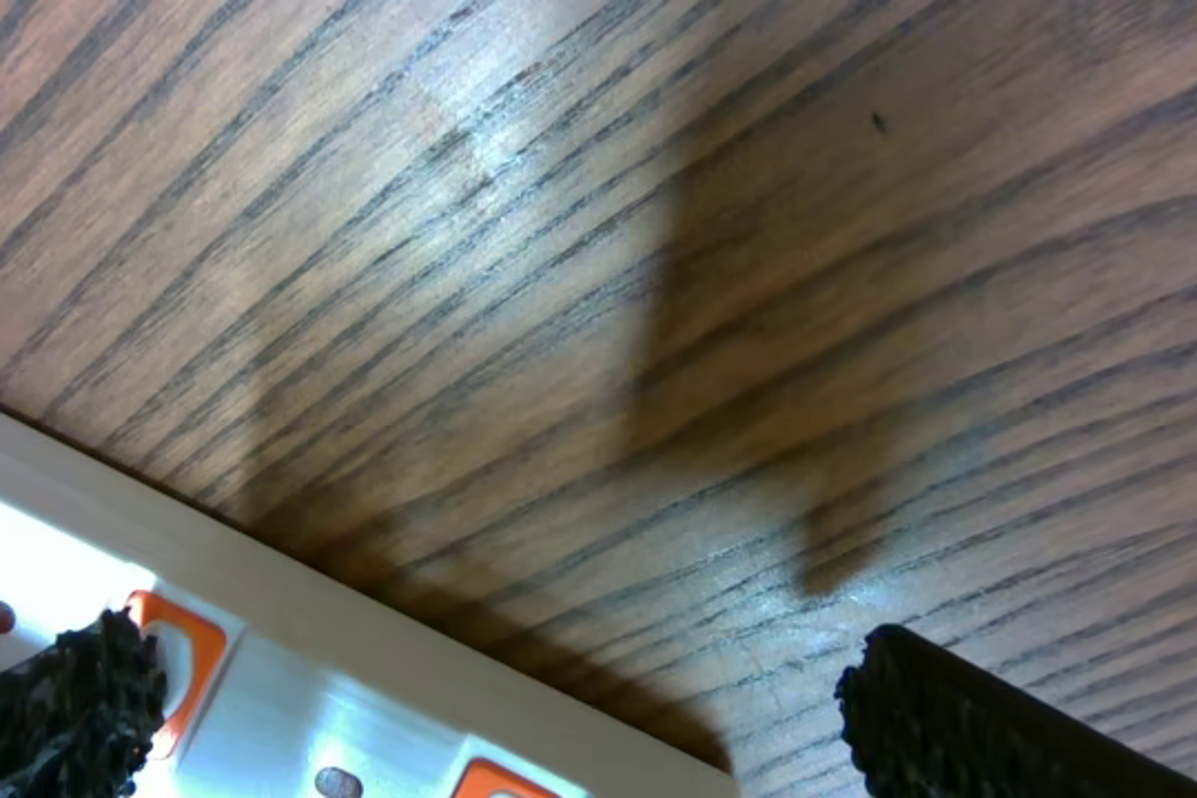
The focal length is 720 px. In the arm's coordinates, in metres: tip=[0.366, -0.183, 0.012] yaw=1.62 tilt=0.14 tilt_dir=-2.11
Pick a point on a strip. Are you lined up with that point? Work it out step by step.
Strip: pixel (369, 699)
Where the gripper would land: (528, 574)
Gap right in the image ≈ -0.021 m
Gap up in the image ≈ -0.010 m
Image right, in the arm's axes = (cos(yaw), sin(yaw)) = (cos(1.62), sin(1.62)) = (-0.049, 0.999)
Image up, in the arm's axes = (-sin(yaw), cos(yaw)) = (-0.999, -0.049)
Move = gap right * image right + gap up * image up = -0.021 * (-0.049, 0.999) + (-0.010) * (-0.999, -0.049) = (0.011, -0.020) m
Target = tip + move = (0.366, -0.183) + (0.011, -0.020) = (0.377, -0.203) m
Distance to move = sqrt(0.011^2 + (-0.020)^2) = 0.023 m
Lined up (within 0.02 m)? 0.023 >= 0.02, so no
